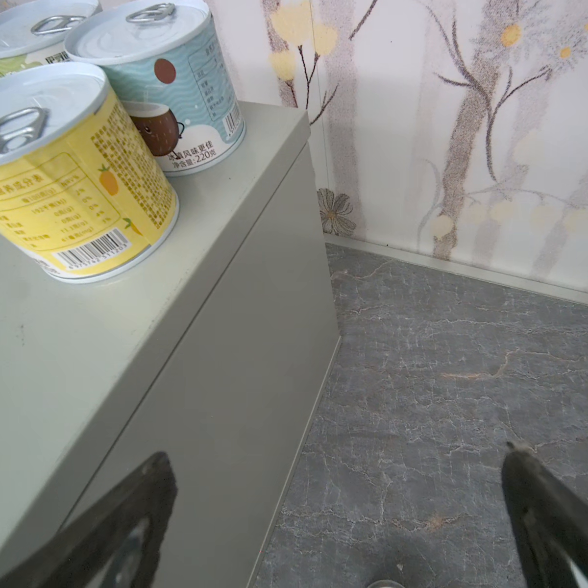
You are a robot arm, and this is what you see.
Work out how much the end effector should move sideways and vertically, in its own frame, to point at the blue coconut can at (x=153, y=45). left by 8.7 cm / up by 11.1 cm
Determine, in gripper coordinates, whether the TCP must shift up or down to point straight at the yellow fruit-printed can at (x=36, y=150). up
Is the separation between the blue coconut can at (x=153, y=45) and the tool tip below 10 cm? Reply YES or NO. NO
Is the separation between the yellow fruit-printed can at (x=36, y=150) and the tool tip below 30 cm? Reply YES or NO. YES
